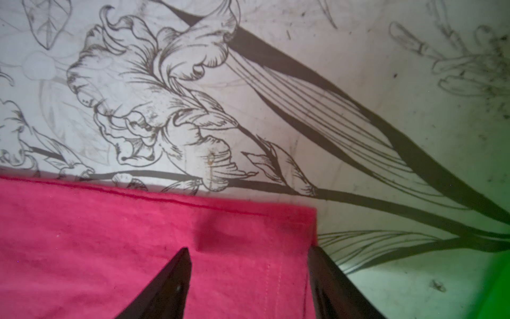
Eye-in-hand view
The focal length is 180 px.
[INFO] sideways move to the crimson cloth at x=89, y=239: Left: 10.1 cm.
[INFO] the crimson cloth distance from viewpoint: 11.1 cm.
